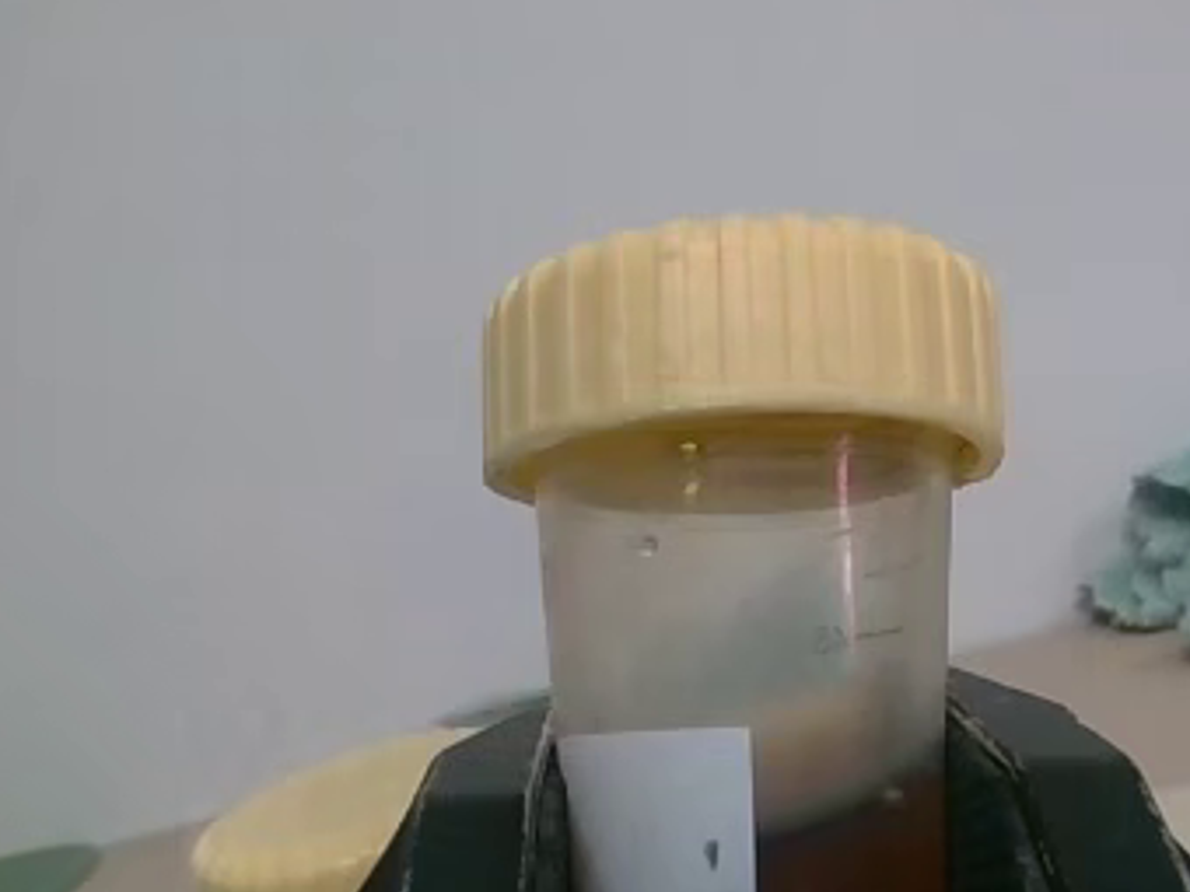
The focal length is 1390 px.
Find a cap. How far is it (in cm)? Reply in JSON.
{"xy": [747, 351], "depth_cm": 7.5}
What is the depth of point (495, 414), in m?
0.085
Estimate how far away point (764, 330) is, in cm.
7.5
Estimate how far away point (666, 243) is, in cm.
7.6
